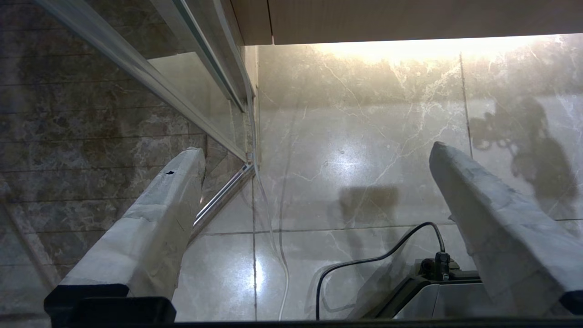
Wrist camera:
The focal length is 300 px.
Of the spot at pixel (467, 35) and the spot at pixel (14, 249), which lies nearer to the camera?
The spot at pixel (467, 35)

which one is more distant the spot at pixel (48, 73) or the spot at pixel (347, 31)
The spot at pixel (48, 73)

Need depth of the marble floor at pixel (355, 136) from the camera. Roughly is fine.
Around 83 cm

